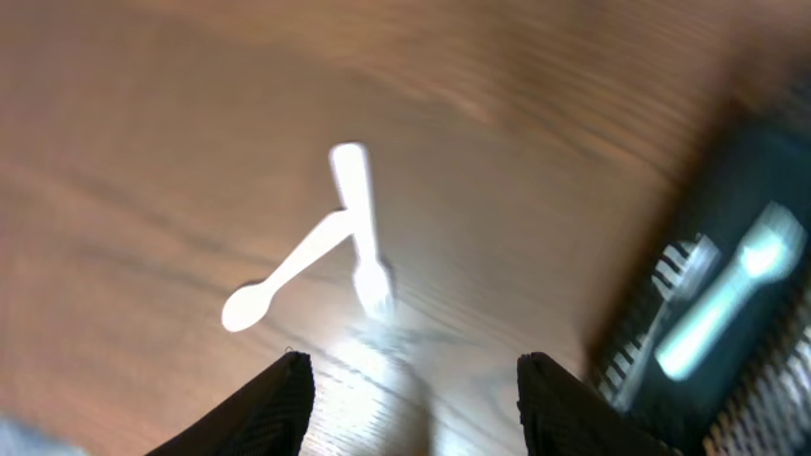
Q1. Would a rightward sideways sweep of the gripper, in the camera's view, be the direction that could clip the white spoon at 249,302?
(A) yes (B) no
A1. B

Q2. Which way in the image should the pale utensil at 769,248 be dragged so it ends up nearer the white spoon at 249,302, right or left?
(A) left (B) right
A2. A

